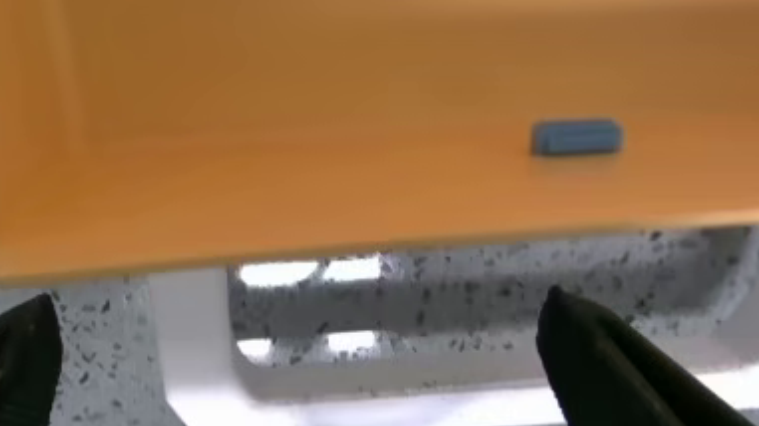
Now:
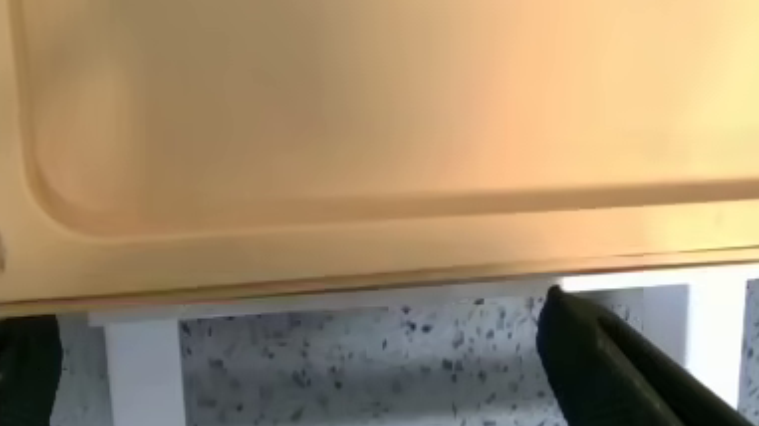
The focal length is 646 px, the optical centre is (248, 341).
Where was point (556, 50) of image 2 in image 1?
out of view
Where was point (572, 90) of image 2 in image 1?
out of view
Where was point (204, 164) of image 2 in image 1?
out of view
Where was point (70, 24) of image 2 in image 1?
out of view
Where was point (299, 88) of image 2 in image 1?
out of view
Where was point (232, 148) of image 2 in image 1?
out of view
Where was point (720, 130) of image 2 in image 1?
out of view
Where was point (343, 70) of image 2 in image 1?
out of view
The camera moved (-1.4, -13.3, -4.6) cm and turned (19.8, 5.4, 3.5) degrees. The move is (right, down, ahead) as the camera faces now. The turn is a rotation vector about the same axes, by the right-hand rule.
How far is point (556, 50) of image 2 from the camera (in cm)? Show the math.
Match in image 1: out of view, so can't triangulate
Depth ≈ 10.2 cm
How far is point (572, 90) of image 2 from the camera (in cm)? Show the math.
Match in image 1: out of view, so can't triangulate
Depth ≈ 10.3 cm
